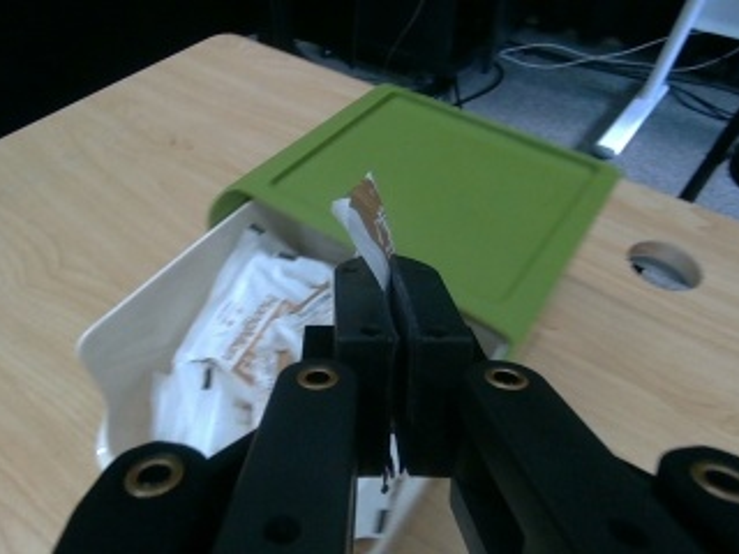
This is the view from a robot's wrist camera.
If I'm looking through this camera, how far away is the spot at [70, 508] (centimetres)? 24.7 cm
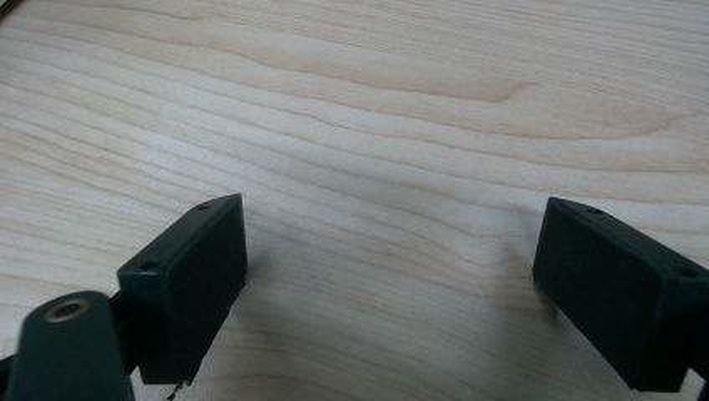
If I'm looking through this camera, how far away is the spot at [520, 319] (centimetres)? 10.0 cm
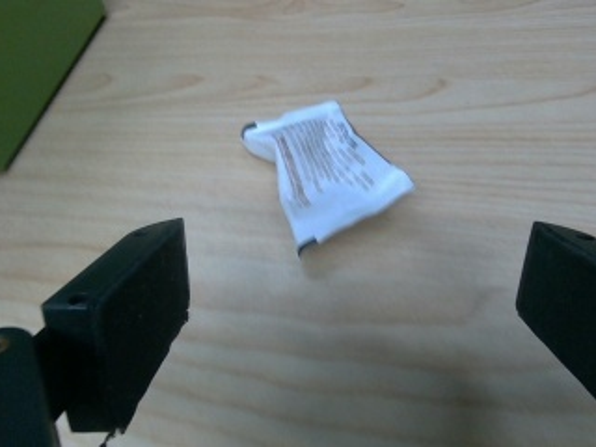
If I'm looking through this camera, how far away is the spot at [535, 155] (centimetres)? 15.1 cm
